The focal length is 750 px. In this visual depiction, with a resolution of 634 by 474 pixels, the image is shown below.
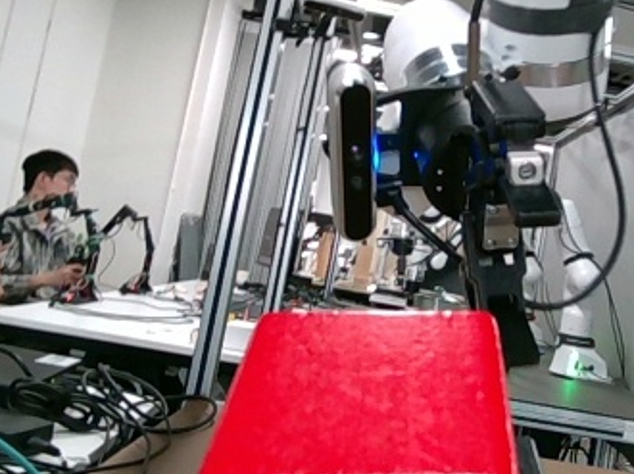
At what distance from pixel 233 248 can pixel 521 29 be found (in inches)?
36.72

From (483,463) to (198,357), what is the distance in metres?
1.30

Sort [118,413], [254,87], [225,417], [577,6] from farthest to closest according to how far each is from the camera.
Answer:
[254,87] > [118,413] > [577,6] > [225,417]

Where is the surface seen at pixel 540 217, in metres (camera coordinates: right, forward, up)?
(0.146, 0.471, 0.012)

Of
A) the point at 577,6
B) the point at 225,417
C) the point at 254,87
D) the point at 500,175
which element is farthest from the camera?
the point at 254,87

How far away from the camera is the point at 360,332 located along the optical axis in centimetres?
14.5

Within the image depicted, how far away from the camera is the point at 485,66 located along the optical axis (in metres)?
0.54

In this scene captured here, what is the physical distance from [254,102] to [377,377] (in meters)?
1.29

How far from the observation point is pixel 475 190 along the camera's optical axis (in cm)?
48.1

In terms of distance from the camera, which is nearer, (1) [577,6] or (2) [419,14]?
(1) [577,6]

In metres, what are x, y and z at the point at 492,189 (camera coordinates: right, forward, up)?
(0.114, 0.474, 0.031)

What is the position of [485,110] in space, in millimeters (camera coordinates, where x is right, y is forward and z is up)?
(111, 479, 84)

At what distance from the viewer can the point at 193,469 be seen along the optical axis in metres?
1.01

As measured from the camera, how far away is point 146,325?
2279 millimetres

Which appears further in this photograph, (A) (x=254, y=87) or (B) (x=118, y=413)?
(A) (x=254, y=87)

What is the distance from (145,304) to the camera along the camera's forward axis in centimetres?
275.5

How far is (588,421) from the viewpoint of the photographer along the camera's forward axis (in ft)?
6.34

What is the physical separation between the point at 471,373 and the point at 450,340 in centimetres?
1.0

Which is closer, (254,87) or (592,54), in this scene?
(592,54)

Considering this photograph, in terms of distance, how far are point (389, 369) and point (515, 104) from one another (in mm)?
379

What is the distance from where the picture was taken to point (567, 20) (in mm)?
510

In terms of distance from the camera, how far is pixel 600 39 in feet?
1.74

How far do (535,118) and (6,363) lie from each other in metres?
0.97
